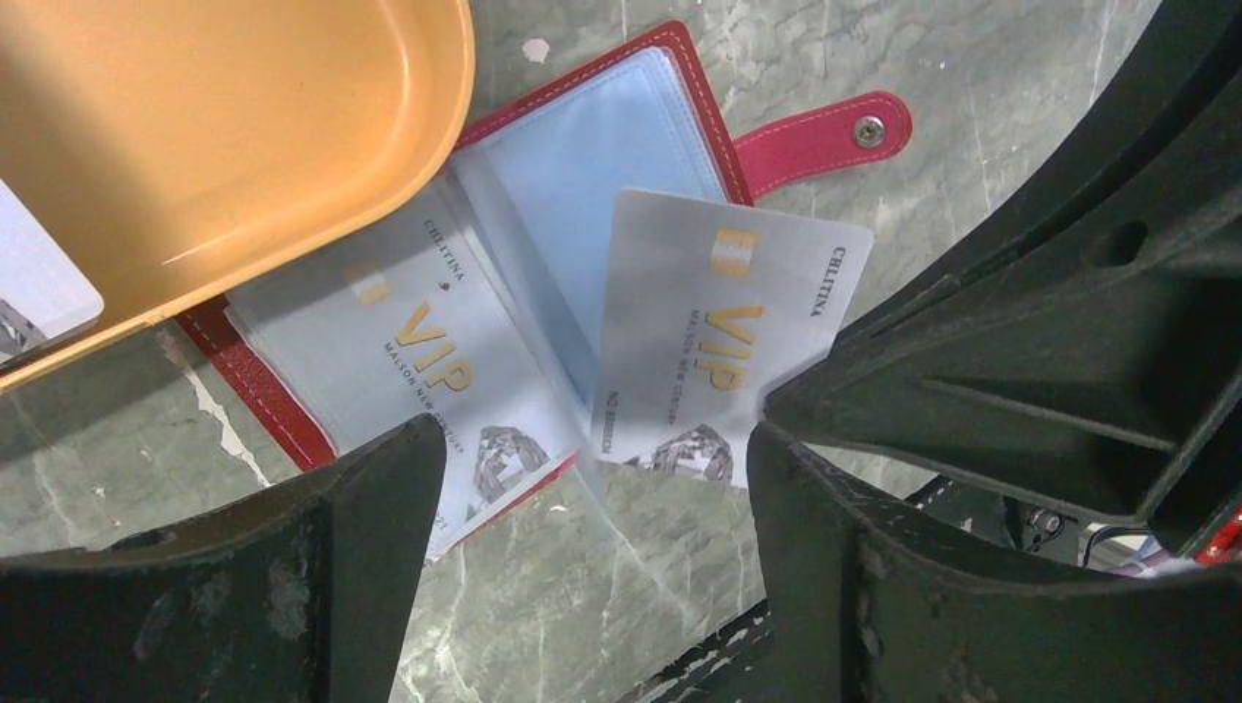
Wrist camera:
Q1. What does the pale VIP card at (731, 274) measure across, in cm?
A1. 5.0 centimetres

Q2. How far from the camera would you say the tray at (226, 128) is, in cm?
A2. 14.8 centimetres

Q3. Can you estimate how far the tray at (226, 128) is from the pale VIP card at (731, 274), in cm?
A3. 12.3 centimetres

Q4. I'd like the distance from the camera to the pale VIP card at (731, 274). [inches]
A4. 5.4 inches

